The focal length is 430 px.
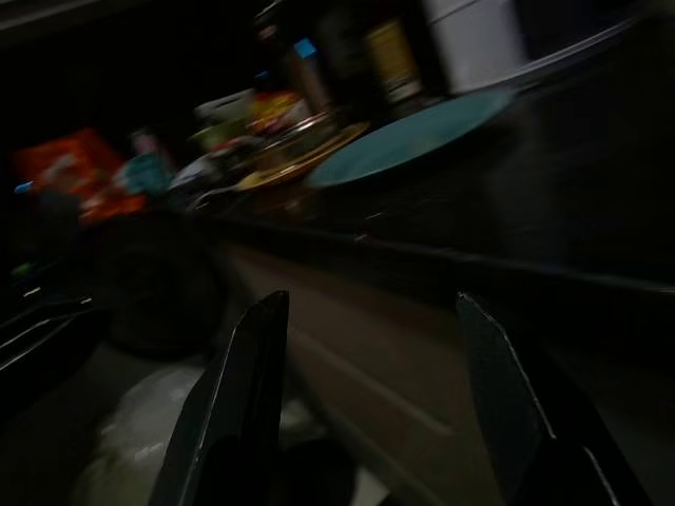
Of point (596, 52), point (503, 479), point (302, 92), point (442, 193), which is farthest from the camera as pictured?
point (302, 92)

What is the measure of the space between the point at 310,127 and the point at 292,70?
1.161 ft

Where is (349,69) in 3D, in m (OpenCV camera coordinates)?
(0.027, -0.385, 0.921)

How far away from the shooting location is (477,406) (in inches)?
3.50

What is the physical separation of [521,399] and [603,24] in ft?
1.790

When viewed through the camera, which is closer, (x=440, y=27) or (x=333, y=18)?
(x=440, y=27)

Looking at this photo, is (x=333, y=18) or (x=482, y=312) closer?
(x=482, y=312)

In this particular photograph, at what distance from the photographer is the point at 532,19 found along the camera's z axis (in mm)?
499

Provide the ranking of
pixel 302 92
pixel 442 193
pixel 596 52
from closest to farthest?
pixel 442 193 → pixel 596 52 → pixel 302 92

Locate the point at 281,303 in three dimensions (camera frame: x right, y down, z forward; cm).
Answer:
(-1.3, 1.3, 10.0)

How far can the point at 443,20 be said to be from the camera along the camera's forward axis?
577 mm

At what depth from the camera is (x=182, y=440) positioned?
66 mm

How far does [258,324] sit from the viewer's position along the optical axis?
8.8 cm

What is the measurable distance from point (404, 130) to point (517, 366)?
451mm

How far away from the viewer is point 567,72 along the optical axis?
0.431 meters

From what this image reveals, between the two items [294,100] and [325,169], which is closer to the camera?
[325,169]

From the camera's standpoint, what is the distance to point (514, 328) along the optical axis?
0.087m

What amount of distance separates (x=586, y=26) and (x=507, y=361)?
0.539 m

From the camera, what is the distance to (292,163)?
1.932 feet

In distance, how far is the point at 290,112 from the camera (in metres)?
0.989

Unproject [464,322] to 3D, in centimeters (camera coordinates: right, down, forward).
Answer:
(3.1, 1.8, 10.3)

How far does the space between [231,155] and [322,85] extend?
24.3 cm

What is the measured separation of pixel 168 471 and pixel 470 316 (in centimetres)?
7.0
